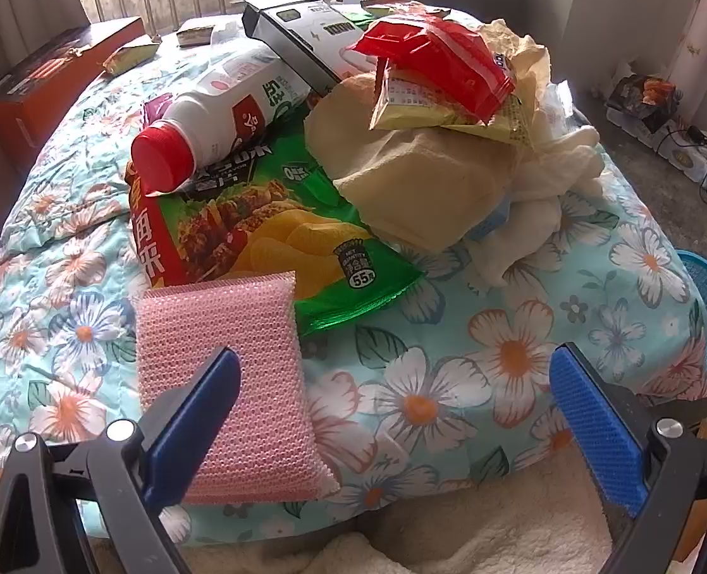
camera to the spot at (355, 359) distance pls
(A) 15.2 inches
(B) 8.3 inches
(B) 8.3 inches
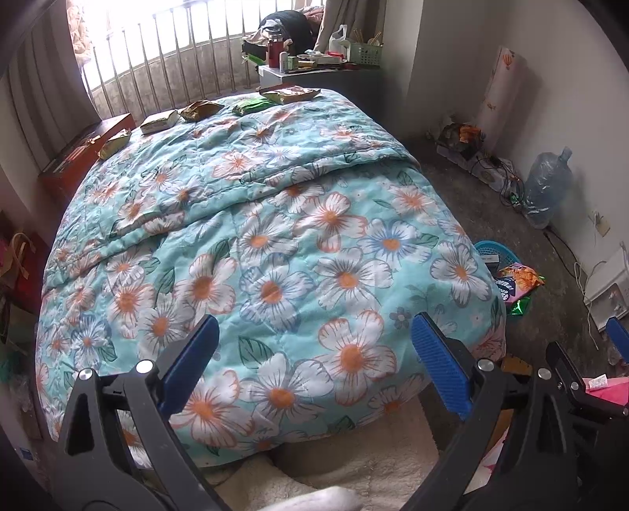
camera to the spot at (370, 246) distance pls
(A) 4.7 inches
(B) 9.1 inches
(B) 9.1 inches
